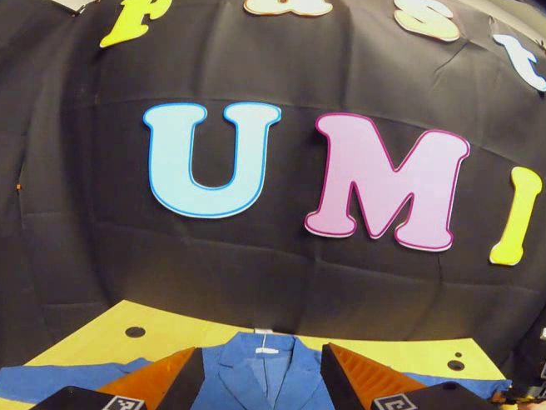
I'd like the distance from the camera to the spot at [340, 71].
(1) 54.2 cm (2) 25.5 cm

(1) 54.2 cm

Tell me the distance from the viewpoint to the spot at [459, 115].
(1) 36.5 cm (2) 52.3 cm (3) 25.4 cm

(2) 52.3 cm

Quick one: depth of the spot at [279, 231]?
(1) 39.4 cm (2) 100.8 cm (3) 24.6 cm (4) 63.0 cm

(4) 63.0 cm

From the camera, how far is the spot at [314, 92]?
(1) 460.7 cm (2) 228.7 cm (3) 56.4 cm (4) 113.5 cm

(3) 56.4 cm

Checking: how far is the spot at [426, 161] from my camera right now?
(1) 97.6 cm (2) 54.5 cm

(2) 54.5 cm

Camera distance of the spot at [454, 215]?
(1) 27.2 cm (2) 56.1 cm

(2) 56.1 cm

